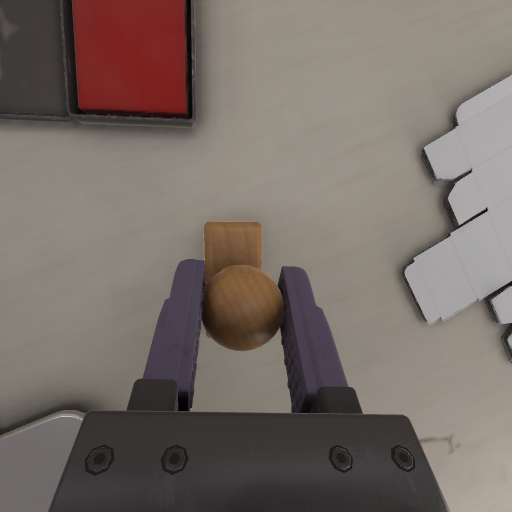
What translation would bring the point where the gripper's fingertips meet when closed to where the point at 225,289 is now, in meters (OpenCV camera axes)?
(-0.005, 0.002, -0.023)

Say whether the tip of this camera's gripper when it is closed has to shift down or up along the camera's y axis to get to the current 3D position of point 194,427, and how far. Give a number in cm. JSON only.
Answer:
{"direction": "down", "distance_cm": 2.5}

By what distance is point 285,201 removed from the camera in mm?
218

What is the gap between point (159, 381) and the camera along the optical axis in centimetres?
7.6

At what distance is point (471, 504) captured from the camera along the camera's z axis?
0.27m

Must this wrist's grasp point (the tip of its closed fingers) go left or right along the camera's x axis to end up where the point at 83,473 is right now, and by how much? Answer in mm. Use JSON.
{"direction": "left", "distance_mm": 24}

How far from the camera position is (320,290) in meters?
0.23

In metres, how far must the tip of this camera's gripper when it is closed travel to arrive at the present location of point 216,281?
0.02

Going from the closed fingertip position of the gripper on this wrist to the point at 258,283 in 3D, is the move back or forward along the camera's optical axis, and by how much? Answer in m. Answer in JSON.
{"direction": "back", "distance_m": 0.021}

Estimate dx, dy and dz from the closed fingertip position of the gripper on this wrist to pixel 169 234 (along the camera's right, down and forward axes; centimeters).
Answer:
(-5.3, -2.4, 8.2)

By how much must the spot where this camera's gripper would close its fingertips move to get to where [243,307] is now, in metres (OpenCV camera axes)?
(0.002, 0.008, -0.025)

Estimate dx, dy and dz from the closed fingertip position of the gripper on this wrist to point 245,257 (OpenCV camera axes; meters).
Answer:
(0.000, -0.008, 0.032)

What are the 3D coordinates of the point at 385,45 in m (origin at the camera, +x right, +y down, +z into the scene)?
(0.087, -0.142, 0.211)

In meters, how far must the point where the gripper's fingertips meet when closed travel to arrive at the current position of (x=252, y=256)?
0.03

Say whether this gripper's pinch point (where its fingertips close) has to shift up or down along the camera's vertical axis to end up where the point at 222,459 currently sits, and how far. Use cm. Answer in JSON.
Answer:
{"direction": "down", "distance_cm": 2.8}

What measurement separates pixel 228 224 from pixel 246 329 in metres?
0.07

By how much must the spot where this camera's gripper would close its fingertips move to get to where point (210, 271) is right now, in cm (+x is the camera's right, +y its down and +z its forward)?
(-1.7, -0.1, 3.0)

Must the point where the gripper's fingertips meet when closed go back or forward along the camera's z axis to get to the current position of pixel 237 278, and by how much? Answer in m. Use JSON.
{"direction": "back", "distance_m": 0.021}

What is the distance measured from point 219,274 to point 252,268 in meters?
0.01
